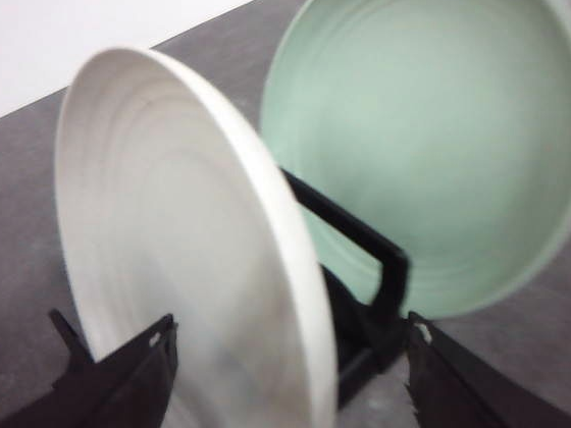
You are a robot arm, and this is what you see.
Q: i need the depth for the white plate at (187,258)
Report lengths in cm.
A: That's 21.5 cm.
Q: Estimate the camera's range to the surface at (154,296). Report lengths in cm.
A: About 24.2 cm.
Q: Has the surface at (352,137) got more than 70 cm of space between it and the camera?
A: no
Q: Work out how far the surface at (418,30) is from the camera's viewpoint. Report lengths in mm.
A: About 268 mm.
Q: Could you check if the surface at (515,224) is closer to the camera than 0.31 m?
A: yes
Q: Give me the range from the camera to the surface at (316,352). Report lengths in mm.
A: Its depth is about 123 mm.
